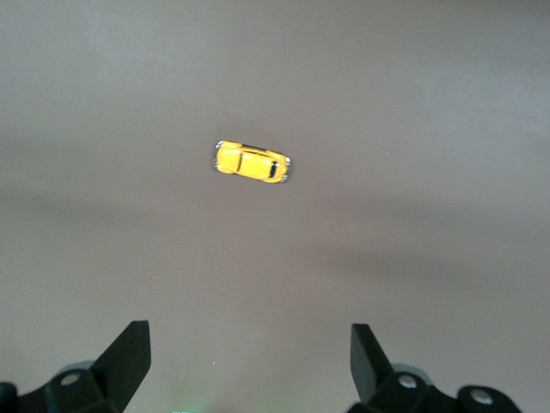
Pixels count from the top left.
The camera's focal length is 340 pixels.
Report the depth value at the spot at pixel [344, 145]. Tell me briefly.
Its depth is about 513 mm.
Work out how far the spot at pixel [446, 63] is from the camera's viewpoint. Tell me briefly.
The depth is 478 mm.
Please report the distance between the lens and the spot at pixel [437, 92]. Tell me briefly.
Roughly 489 mm.
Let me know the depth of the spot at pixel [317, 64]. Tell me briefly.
I'd say 482 mm.
